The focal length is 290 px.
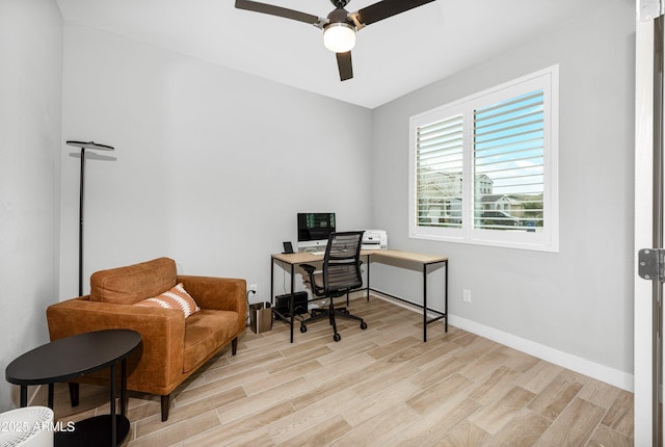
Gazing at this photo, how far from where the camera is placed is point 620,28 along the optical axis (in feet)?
6.67

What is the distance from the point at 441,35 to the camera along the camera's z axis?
8.02 feet

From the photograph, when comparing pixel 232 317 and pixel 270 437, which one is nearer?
pixel 270 437

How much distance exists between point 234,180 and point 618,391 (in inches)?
145

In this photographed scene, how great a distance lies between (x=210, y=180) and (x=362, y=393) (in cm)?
243

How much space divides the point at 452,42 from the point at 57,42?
10.4 ft

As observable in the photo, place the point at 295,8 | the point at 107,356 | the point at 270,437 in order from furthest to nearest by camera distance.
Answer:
1. the point at 295,8
2. the point at 270,437
3. the point at 107,356

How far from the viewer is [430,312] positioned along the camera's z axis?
3.26 m

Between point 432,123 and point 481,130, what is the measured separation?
64 cm

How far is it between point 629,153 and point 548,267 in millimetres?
993

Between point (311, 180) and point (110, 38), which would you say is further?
point (311, 180)

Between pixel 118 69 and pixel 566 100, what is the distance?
380cm

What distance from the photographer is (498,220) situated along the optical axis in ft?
9.09

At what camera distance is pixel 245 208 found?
3248 mm

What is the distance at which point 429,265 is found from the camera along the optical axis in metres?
3.37

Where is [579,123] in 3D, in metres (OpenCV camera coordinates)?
(1.93, -0.78, 2.25)

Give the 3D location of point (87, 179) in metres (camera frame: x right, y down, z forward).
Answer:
(-2.07, -0.37, 2.43)

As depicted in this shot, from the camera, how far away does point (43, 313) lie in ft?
6.54

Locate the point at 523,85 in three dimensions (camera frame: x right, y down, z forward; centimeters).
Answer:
(170, -123, 256)

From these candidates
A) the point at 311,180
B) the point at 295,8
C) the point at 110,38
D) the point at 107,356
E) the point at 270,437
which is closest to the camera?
the point at 107,356

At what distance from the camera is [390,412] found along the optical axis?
181cm

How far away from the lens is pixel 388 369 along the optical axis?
231 cm

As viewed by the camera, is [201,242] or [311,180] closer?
[201,242]
